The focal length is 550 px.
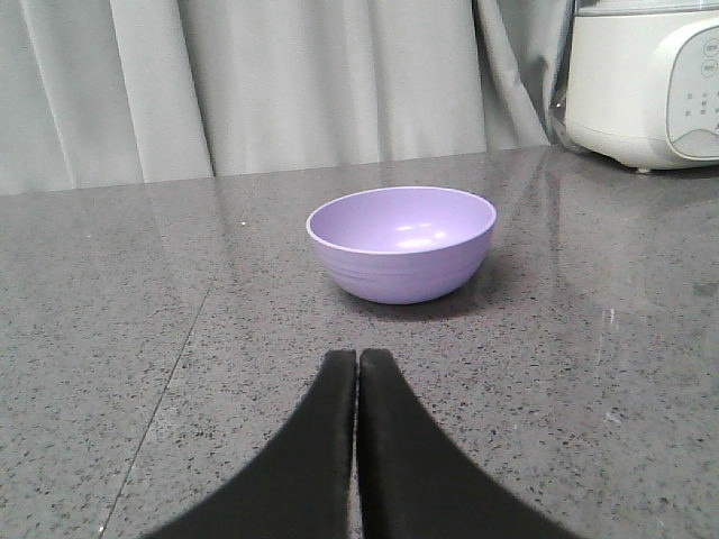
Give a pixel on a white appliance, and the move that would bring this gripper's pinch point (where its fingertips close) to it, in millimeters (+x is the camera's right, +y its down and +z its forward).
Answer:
[646,84], offset (288, -199, 447)

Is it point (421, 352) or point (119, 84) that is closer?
point (421, 352)

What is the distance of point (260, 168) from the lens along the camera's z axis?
78.0cm

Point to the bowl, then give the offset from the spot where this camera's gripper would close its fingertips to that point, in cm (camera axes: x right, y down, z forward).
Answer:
[403,240], offset (3.6, -3.9, 32.9)

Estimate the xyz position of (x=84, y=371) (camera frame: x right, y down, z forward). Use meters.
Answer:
(-0.171, 0.074, 0.353)

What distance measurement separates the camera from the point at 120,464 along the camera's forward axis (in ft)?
0.90

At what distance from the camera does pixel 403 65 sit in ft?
2.45

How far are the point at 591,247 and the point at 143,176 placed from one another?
23.16 inches

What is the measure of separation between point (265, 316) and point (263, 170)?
0.42 metres

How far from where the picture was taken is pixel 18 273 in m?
0.51

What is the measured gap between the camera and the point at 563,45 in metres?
0.74

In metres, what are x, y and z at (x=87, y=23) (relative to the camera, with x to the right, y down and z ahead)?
(-0.335, -0.284, 0.699)

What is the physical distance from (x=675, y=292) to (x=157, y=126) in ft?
2.06

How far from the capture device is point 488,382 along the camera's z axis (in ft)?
1.01

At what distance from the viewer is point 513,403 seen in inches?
11.44

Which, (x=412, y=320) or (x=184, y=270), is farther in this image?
(x=184, y=270)

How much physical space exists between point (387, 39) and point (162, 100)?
0.987 feet

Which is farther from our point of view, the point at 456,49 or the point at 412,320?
the point at 456,49

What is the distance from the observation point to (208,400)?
0.32 metres
